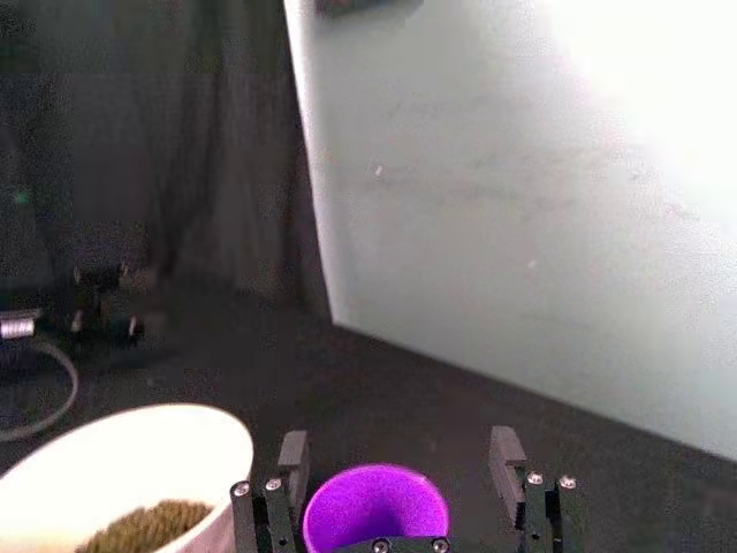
Camera-to-point at (x=457, y=92) range in metres? No need to be exact. Around 0.73 m.
Please tell me whether the point at (x=337, y=98) or the point at (x=530, y=455) is farther from the camera. The point at (x=337, y=98), it's more distant.
Taking depth into account, what's the distance between the point at (x=187, y=20) and the point at (x=69, y=378) in metres? No need to be exact. Roughly 0.67 m in a straight line.
Tell me the distance from the camera to the point at (x=69, y=378). Use metres. No need to be exact. 0.50 m from the camera.
the depth at the point at (x=253, y=380) in metres? No need to be exact. 0.49 m.
